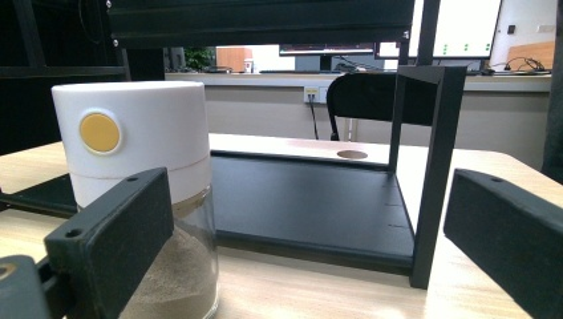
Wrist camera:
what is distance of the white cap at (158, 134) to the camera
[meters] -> 0.109 meters
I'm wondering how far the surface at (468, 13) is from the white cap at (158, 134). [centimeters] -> 195.4 centimeters
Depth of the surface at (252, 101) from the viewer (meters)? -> 1.705 meters
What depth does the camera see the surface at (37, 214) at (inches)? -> 10.5 inches
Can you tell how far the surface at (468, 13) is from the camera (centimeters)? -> 155.5 centimeters
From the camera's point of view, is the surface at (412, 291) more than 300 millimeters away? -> No
